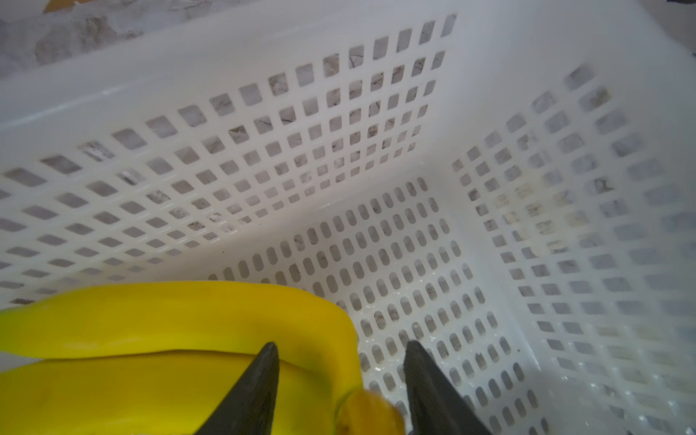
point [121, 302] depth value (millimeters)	109
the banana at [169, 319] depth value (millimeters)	110
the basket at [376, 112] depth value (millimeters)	116
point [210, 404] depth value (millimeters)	105
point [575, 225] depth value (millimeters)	119
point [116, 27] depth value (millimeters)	191
